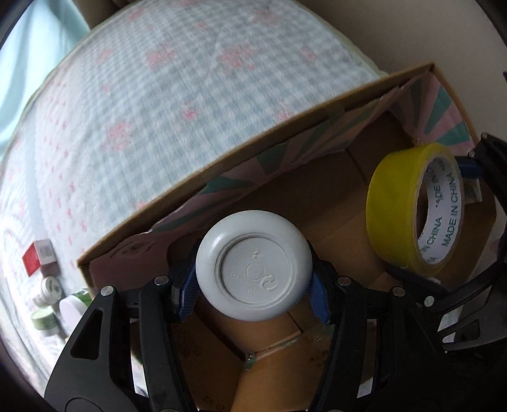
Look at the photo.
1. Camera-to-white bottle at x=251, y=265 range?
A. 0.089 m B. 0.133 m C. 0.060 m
A
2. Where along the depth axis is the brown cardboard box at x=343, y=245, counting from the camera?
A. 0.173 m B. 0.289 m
A
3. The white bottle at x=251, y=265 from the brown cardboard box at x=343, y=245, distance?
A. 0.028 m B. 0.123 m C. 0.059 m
B
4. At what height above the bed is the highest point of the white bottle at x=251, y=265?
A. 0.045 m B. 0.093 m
B
